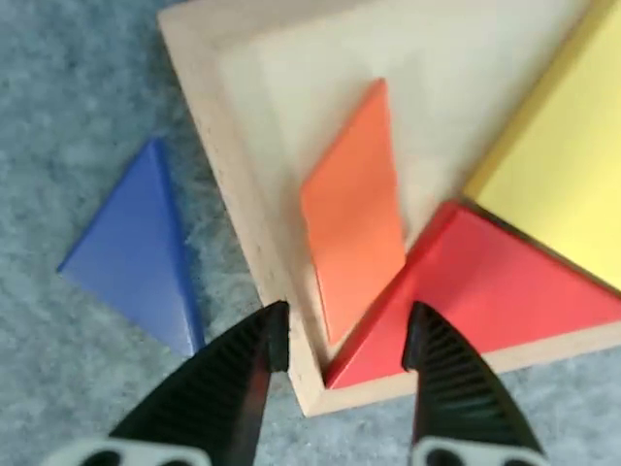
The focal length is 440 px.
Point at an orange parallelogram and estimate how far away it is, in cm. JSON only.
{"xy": [354, 223], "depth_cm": 11.9}
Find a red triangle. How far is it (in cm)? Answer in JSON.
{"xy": [475, 292], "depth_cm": 12.6}
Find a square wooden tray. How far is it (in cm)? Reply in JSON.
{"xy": [224, 185], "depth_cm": 11.3}
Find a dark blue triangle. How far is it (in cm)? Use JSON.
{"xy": [137, 252], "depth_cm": 12.0}
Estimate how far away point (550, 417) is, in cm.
15.7
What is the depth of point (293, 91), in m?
0.11
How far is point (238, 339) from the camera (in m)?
0.10
